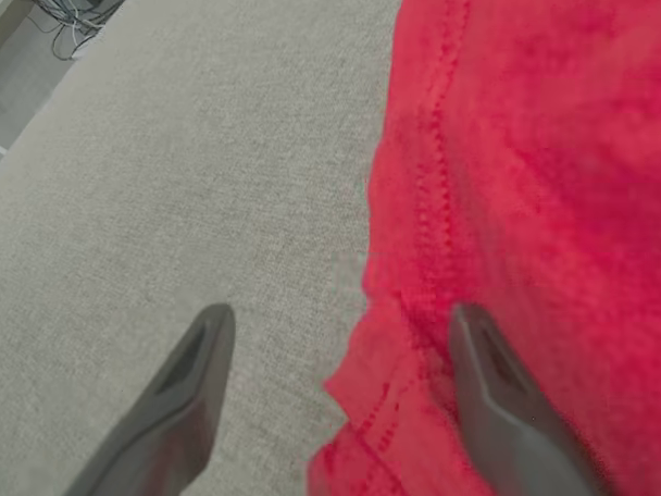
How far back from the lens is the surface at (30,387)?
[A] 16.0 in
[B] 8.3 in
[B]
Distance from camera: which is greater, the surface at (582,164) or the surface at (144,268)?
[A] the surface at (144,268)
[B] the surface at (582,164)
[A]
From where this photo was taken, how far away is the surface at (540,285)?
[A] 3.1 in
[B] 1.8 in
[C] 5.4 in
[A]
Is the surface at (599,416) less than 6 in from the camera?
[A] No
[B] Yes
[B]
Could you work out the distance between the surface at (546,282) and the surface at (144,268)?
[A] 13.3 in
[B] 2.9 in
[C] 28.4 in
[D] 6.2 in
[D]
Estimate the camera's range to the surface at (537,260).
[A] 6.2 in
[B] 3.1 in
[B]
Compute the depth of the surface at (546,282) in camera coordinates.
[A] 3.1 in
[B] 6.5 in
[A]
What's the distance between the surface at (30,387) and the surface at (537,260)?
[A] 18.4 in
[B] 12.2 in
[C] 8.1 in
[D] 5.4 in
[C]
